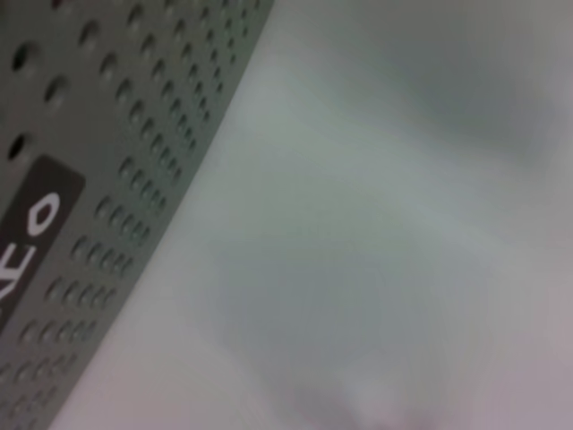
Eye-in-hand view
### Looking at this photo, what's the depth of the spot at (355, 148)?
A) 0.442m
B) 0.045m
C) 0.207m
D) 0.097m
C)

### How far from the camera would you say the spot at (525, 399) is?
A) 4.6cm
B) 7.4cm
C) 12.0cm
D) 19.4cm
D)

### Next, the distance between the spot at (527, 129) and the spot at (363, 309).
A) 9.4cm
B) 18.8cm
A)

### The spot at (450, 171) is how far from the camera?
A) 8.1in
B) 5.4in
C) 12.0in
A)

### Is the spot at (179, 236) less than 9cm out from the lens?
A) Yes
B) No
B)

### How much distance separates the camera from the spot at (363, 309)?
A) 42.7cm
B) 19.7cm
B)

